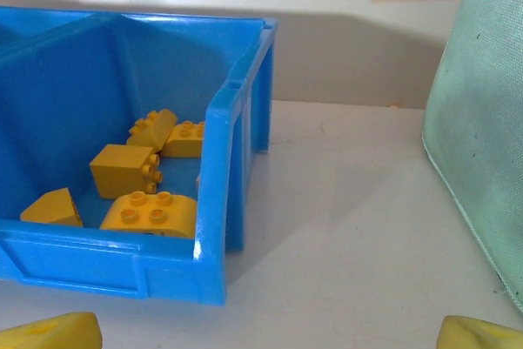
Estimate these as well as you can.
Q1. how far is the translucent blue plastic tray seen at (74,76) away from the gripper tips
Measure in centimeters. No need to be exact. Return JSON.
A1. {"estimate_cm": 25}

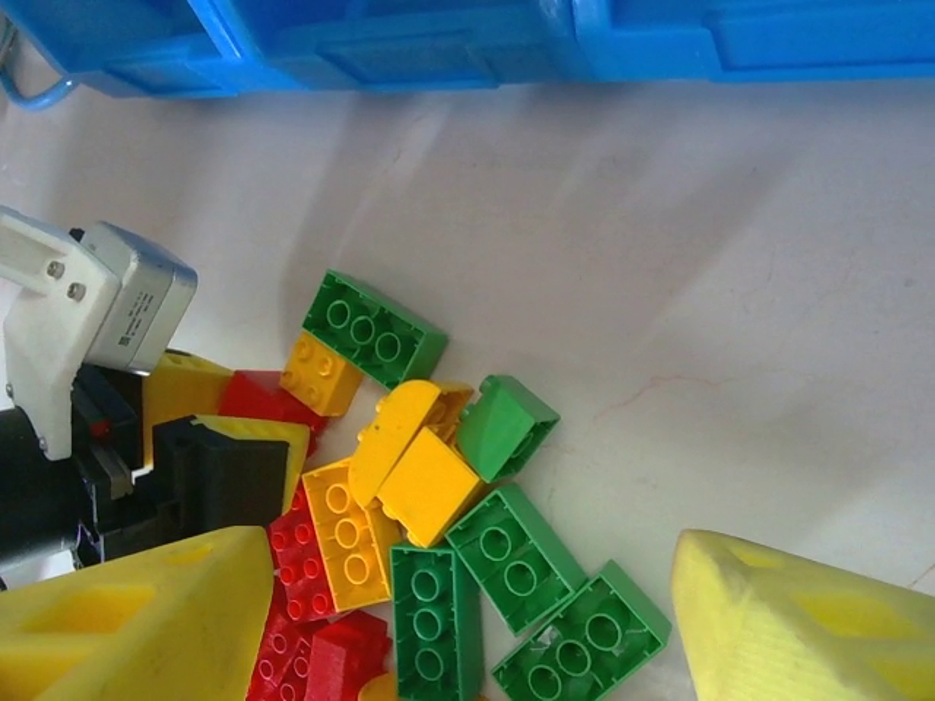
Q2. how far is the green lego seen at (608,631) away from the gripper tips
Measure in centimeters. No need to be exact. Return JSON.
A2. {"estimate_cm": 14}

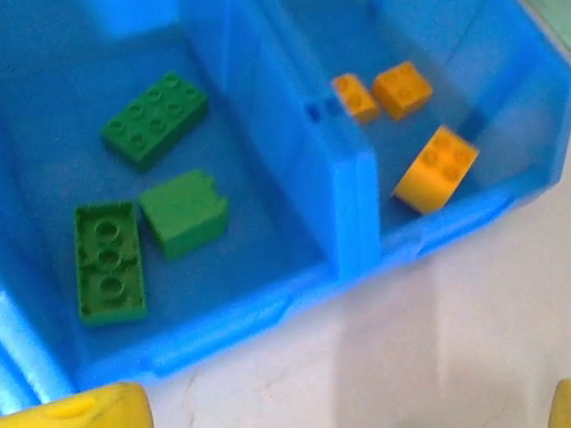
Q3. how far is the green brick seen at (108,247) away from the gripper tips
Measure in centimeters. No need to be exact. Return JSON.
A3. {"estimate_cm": 22}

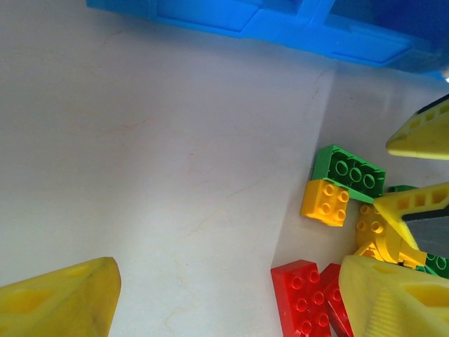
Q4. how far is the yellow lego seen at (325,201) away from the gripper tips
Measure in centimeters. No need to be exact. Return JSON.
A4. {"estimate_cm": 16}

